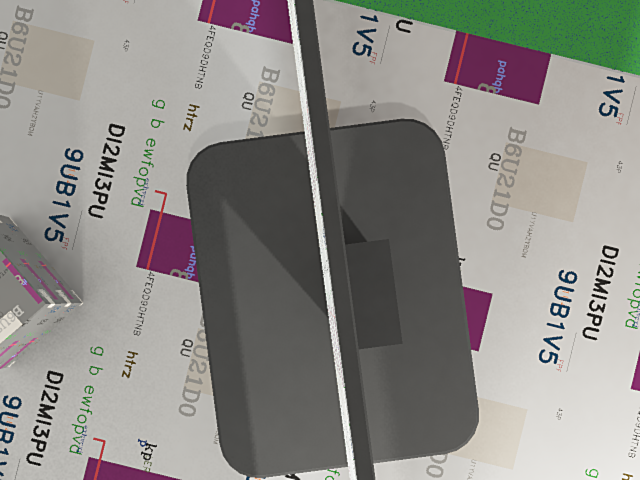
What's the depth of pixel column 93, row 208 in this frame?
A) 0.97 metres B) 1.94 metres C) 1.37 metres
C)
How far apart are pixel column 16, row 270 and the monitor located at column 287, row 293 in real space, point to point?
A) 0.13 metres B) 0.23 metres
B)
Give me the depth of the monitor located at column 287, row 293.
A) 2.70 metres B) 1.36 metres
B)
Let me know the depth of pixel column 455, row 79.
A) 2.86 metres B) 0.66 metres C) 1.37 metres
C)
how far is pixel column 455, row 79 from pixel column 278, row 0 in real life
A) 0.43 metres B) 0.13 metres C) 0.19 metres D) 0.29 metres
B)
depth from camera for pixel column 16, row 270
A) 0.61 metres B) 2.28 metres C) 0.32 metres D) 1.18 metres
D)
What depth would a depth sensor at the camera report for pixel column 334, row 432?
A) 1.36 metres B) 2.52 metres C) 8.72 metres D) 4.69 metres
A)
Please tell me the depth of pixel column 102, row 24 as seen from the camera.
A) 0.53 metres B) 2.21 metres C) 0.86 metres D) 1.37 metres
D)
